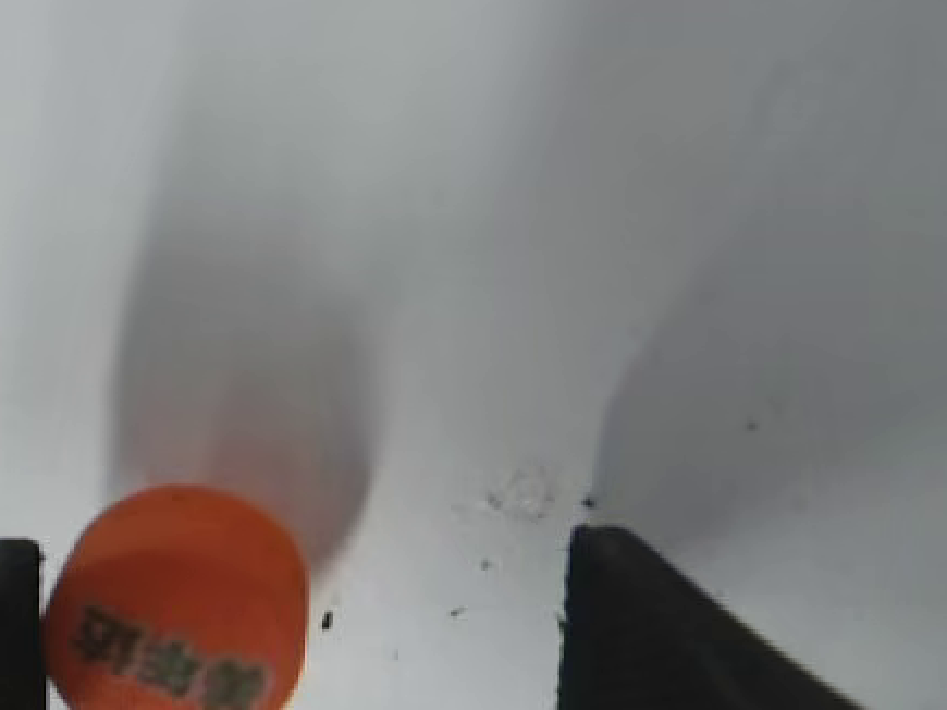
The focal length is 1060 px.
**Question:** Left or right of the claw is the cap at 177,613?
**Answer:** Confirmed: left.

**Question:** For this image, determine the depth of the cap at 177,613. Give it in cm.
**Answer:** Maybe 10.0 centimeters.

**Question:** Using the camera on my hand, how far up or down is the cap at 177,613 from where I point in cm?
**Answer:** I'd say 1.3 centimeters up.

